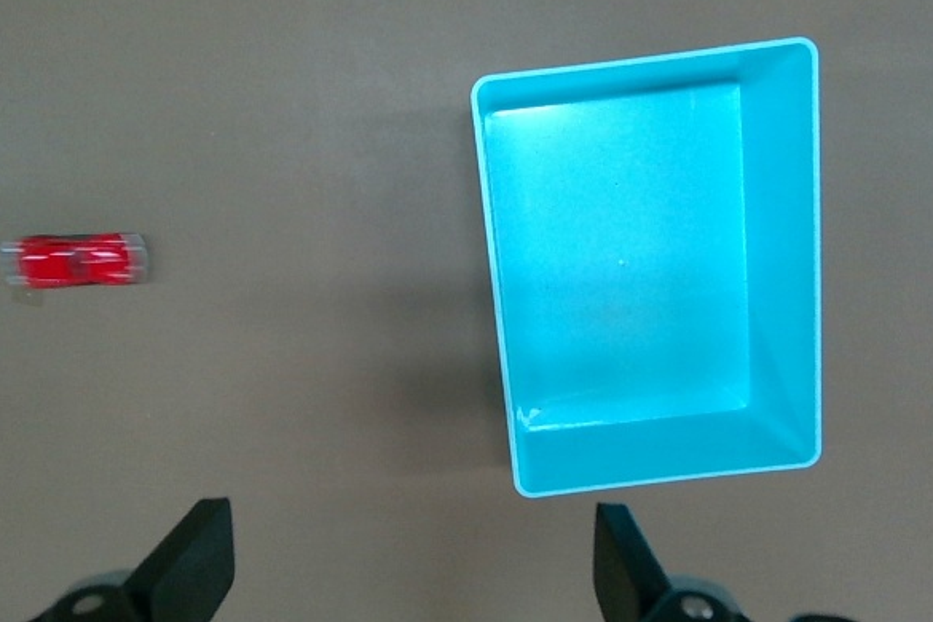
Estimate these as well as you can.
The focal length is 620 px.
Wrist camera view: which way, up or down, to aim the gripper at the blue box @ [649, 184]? Up
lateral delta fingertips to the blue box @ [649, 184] 17.9 cm right
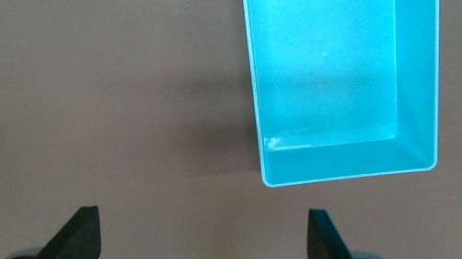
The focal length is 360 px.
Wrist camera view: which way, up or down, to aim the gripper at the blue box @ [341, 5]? Up
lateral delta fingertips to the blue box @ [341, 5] 18.1 cm right
